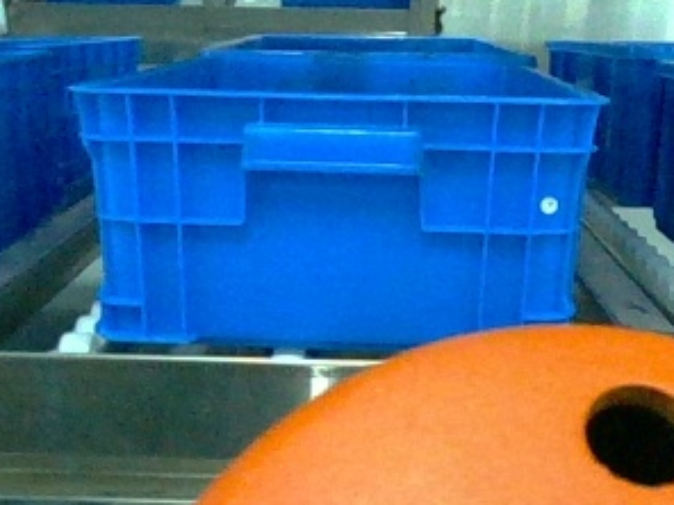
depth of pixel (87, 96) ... 0.545 m
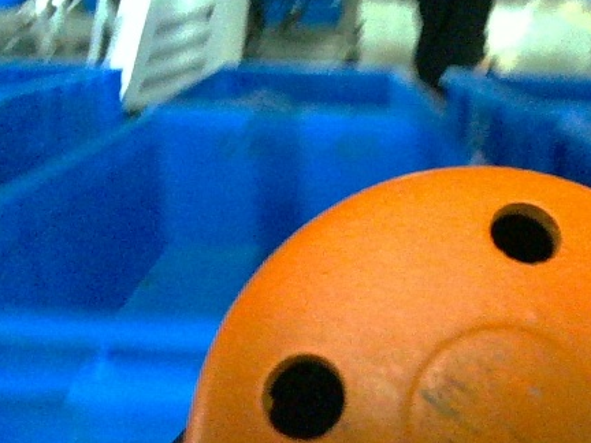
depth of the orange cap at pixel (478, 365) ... 0.064 m
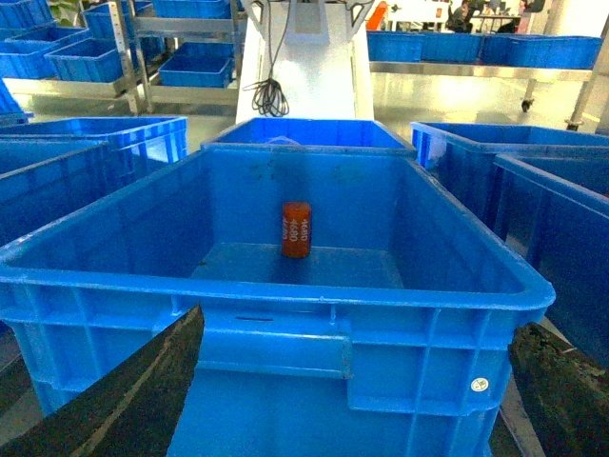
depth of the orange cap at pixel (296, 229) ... 0.574 m
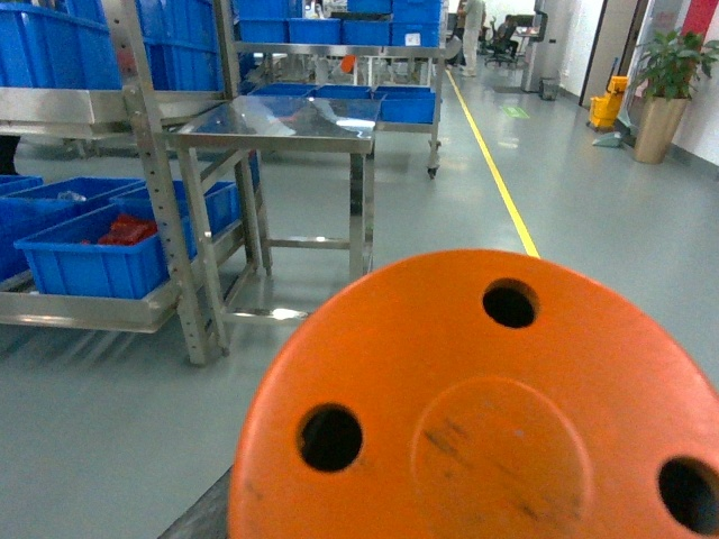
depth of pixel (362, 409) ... 0.070 m
